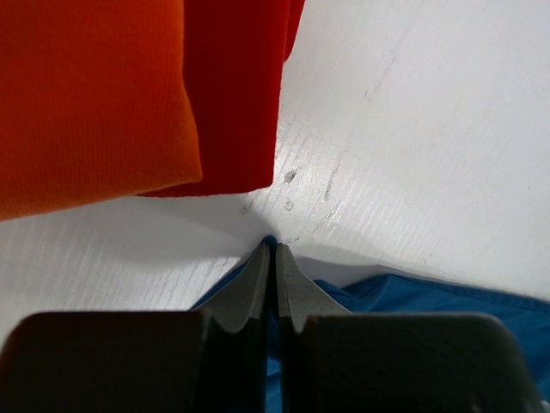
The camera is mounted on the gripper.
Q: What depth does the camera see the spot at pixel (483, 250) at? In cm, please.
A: Its depth is about 20 cm.
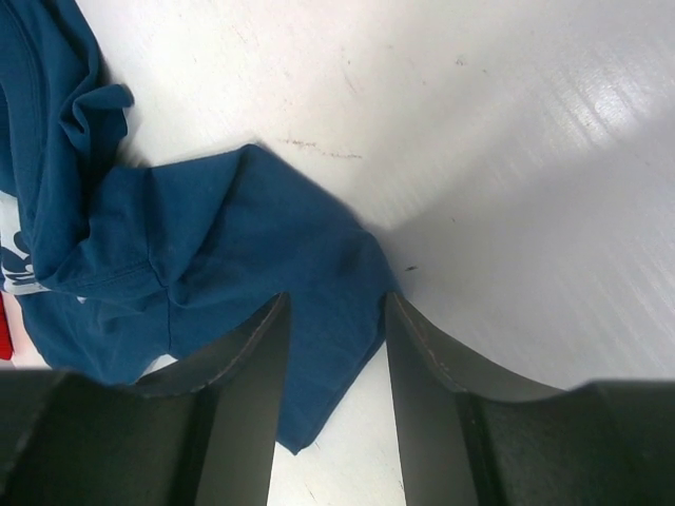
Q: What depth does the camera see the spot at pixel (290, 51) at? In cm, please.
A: Its depth is about 17 cm.
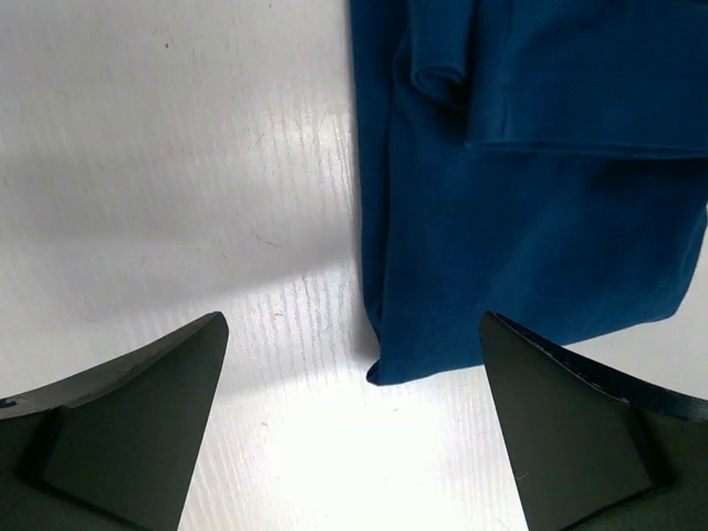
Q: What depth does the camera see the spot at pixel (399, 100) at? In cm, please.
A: Its depth is about 16 cm.
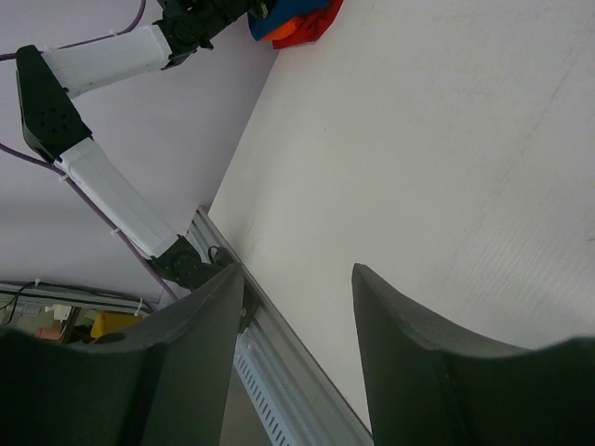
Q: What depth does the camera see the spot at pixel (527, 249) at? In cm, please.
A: Its depth is about 30 cm.
